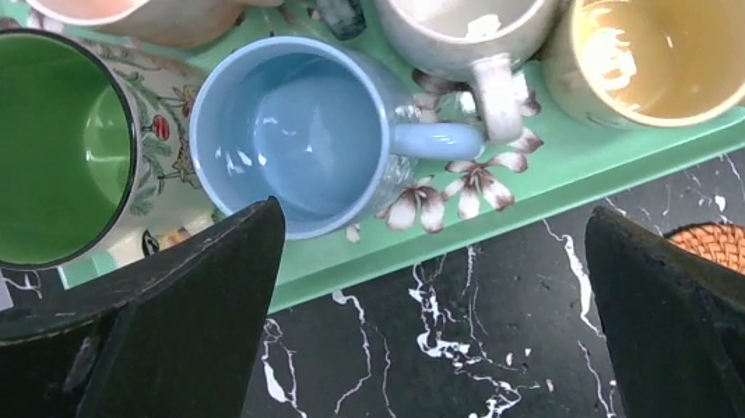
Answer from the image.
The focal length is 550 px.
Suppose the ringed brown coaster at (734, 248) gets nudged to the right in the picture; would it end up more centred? no
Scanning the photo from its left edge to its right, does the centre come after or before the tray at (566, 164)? before
